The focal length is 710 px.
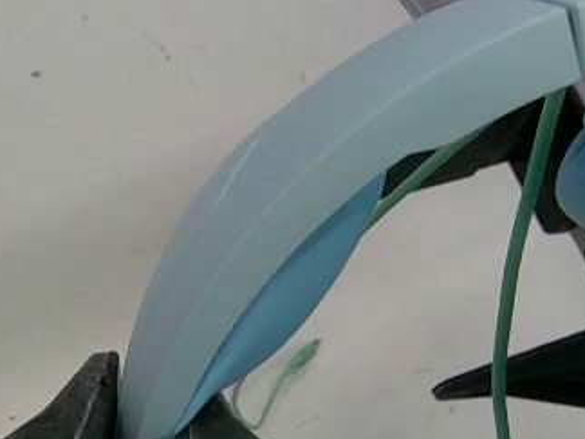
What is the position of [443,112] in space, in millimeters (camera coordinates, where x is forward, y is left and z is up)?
(96, -19, 13)

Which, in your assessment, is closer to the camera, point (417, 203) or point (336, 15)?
point (417, 203)

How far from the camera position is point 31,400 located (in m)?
0.42

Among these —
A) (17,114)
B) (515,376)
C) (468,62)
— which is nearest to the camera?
(468,62)

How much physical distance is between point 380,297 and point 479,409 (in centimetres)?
11.6

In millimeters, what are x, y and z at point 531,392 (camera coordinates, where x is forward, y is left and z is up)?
(280, -90, -66)

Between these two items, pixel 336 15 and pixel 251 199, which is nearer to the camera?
pixel 251 199

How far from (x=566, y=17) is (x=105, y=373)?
0.09 meters

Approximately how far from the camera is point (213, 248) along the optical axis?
0.319 feet

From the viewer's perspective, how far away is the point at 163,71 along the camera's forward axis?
582 mm

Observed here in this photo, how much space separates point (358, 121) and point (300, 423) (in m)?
0.43

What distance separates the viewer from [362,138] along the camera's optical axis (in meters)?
0.09

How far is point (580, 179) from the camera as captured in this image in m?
0.13

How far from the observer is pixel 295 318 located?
0.11 m

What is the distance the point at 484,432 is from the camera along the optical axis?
56.2cm

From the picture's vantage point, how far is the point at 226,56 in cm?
61.9

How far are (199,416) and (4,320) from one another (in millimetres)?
371

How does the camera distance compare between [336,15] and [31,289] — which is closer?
[31,289]

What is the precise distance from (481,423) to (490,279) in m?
0.13

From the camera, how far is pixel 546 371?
0.861 feet

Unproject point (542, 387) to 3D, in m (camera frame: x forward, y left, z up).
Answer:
(0.277, -0.092, -0.063)

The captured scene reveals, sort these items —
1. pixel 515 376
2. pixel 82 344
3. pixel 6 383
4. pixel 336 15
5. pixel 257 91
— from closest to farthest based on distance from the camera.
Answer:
pixel 515 376
pixel 6 383
pixel 82 344
pixel 257 91
pixel 336 15
